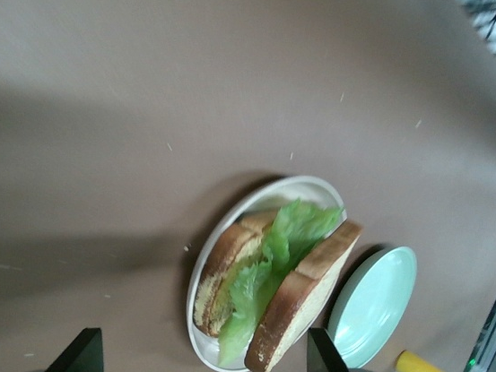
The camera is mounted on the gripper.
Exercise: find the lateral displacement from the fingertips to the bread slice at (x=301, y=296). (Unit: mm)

Right 61 millimetres

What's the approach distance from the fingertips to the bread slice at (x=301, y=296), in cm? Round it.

About 7 centimetres

